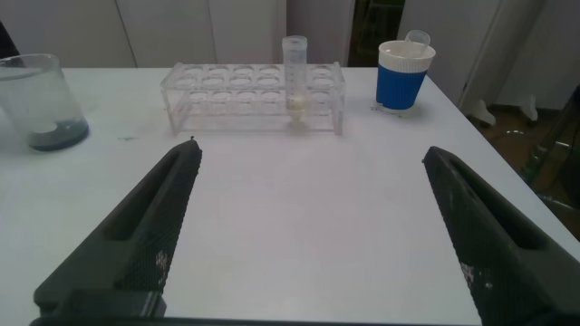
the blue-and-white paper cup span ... 0.10 metres
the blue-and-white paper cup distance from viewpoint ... 0.41 metres
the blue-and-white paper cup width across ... 0.06 metres
